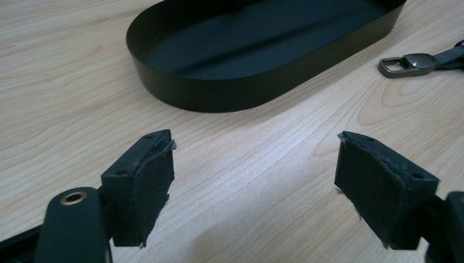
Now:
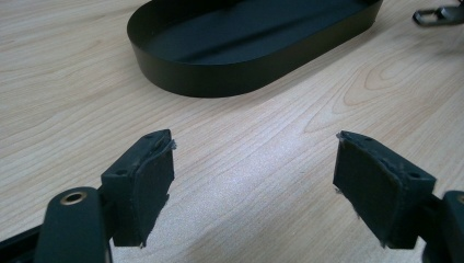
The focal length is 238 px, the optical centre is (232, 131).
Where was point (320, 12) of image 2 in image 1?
[333, 17]
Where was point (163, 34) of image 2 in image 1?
[166, 40]
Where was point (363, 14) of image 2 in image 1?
[382, 21]
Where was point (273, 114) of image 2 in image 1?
[279, 133]
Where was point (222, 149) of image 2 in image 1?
[222, 173]
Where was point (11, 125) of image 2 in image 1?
[3, 139]
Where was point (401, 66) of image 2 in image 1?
[423, 79]
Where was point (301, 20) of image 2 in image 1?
[313, 25]
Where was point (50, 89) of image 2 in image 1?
[47, 99]
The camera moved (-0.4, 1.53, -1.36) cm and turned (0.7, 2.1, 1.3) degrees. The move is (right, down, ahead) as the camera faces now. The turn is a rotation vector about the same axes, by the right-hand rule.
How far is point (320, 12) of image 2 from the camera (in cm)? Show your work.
Match in image 1: (333, 17)
Lens distortion: small
With the camera's turn undone = (333, 17) rotated by (-0.7, -2.1, -1.3) degrees = (320, 20)
Disparity in y = 20 - 12 = 8 px, too small to triangulate
Estimated depth ~ 28.3 cm
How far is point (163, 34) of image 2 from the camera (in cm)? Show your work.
Match in image 1: (166, 40)
Lens distortion: small
With the camera's turn undone = (166, 40) rotated by (-0.7, -2.1, -1.3) degrees = (155, 44)
Disparity in y = 44 - 34 = 10 px
Pixels from centre = 44 - 131 = -87 px
Depth = (focal length * move down - pixels from centre * move ahead) / disparity = (238 * 1.53 - (-87) * (-1.36)) / 10 = (364.14 - 118.32) / 10 = 245.82 / 10 = 24.6 cm
